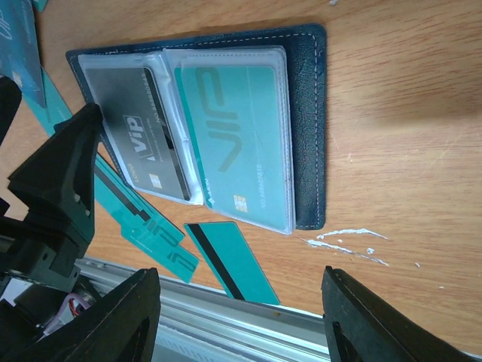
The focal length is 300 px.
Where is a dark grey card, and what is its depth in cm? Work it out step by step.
Location: (138, 132)
Edge pixels: (116, 67), (158, 195)
Span in pixels = sqrt((158 - 116)^2 + (195 - 67)^2) = 135 px
True span: about 8.7 cm
Depth = focal length * true span / span in pixels = 300 * 8.7 / 135 = 19.3 cm
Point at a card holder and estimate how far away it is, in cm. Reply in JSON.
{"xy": [303, 41], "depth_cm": 11.1}
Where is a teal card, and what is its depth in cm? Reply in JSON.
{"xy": [231, 107], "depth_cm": 13.6}
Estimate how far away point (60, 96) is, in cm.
21.5
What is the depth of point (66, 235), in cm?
15.0
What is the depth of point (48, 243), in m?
0.146
